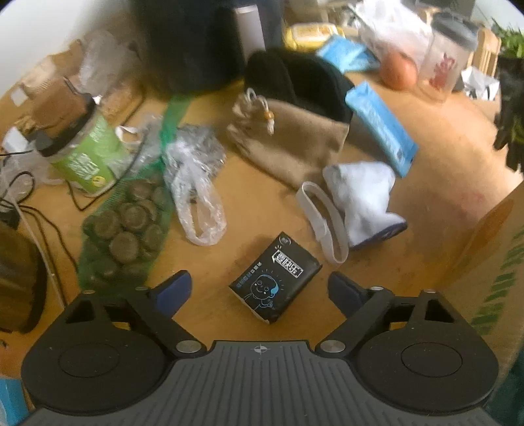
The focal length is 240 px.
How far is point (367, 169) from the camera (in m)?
0.218
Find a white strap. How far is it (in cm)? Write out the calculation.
Location: (323, 234)
Edges: (306, 182), (345, 261)
Apparent size = √((345 − 306)² + (261 − 182)²) = 88 px
Real size ≈ 8.7 cm
Depth = focal length × real size ÷ apparent size = 240 × 8.7 ÷ 88 = 23.7 cm
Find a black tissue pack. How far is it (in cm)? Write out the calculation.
Location: (268, 286)
Edges: (248, 306), (305, 249)
Apparent size = √((305 − 248)² + (306 − 249)²) = 81 px
Real size ≈ 6.9 cm
Depth = focal length × real size ÷ apparent size = 240 × 6.9 ÷ 81 = 20.4 cm
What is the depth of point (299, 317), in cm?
20.7
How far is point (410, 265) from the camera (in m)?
0.219
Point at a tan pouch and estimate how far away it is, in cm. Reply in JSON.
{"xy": [291, 142], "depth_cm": 24.5}
